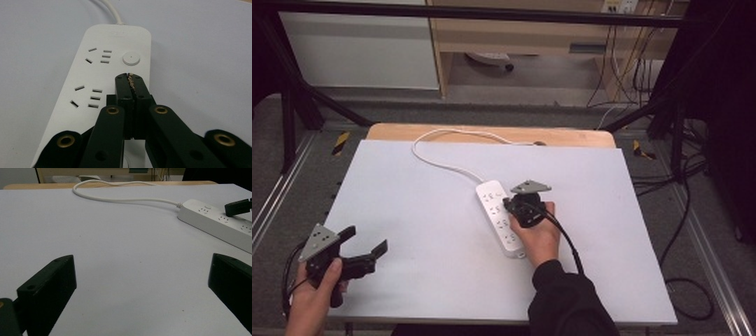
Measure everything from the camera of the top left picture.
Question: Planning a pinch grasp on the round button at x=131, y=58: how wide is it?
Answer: 14 mm wide.

